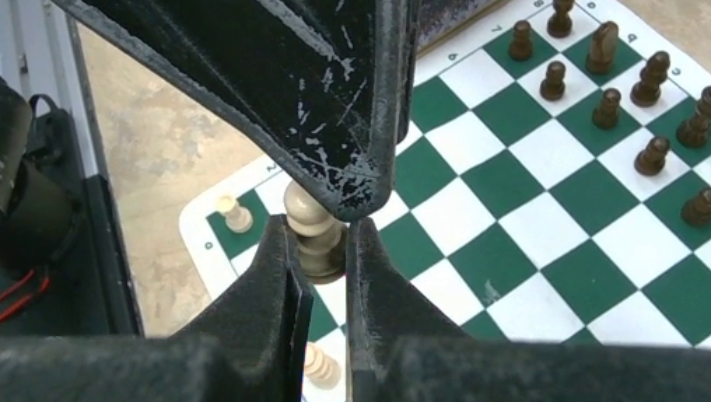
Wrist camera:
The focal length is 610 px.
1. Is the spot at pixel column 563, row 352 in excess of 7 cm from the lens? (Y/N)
N
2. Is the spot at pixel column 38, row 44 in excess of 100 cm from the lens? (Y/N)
N
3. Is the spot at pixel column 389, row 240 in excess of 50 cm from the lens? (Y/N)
N
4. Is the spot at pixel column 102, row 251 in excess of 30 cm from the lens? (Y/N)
Y
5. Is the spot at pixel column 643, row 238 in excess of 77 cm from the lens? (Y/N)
N
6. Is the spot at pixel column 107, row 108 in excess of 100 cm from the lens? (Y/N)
N
